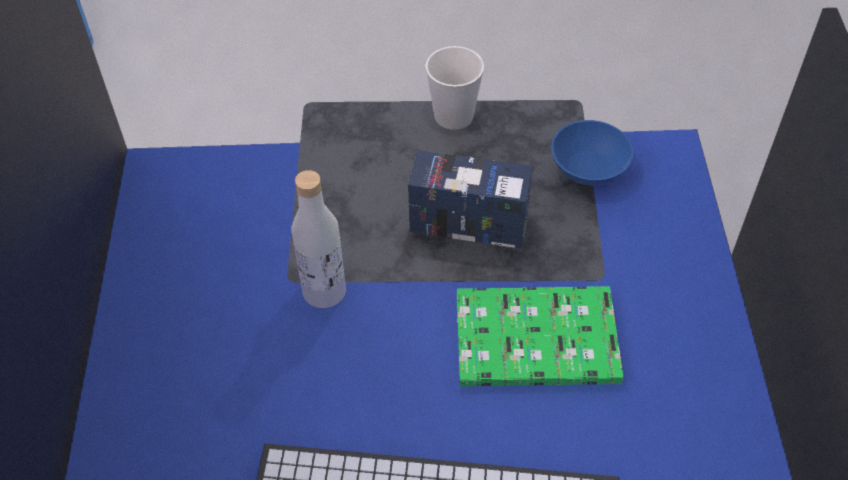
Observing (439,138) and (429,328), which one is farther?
(439,138)

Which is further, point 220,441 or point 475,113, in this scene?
point 475,113

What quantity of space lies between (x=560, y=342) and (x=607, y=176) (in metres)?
0.311

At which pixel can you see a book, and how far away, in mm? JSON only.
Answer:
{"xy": [537, 336], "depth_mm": 1368}

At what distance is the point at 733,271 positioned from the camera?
1449 mm

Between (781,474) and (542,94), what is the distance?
151.2cm

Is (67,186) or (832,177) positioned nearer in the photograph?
(67,186)

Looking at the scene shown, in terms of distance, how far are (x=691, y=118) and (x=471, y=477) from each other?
1.562 metres

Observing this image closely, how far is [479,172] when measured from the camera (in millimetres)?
1427

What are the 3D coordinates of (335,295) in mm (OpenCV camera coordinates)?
(-119, 75, 1406)

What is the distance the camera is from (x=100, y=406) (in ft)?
4.362

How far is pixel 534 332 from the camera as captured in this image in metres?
1.372

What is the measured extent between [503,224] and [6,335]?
2.158 ft

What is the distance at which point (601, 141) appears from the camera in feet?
5.184

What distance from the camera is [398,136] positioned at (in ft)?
5.293

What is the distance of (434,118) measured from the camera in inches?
64.42

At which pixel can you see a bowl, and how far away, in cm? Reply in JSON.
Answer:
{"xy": [591, 152], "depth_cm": 158.2}

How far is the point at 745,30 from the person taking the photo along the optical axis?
2760 mm

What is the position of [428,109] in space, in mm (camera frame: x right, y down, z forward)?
(7, -207, 1648)
